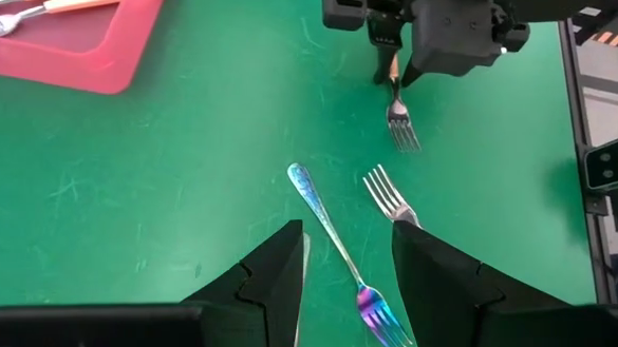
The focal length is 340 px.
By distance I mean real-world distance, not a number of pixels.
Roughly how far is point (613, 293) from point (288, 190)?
0.32 m

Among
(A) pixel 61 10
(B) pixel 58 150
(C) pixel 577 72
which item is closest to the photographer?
(B) pixel 58 150

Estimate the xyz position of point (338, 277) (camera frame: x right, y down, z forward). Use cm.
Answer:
(2.5, 8.9, 29.0)

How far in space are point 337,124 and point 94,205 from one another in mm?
228

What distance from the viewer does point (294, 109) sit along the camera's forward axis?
343mm

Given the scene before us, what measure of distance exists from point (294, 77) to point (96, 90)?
0.610ft

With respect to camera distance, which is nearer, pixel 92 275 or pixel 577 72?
pixel 92 275

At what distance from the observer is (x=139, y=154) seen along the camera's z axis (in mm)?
308

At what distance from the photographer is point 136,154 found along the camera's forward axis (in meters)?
0.31

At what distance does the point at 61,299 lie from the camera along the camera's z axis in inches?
10.31

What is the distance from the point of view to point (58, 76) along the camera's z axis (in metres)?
0.30

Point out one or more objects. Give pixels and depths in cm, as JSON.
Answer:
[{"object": "iridescent blue fork", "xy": [339, 251], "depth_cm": 29.7}]

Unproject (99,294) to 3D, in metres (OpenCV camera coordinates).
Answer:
(-0.162, 0.094, 0.266)

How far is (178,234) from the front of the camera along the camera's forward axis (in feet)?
0.94

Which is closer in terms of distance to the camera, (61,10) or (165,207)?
(165,207)

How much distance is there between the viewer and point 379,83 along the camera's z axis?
365 millimetres

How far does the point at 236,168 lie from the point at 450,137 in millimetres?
220

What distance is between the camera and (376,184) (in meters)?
0.32
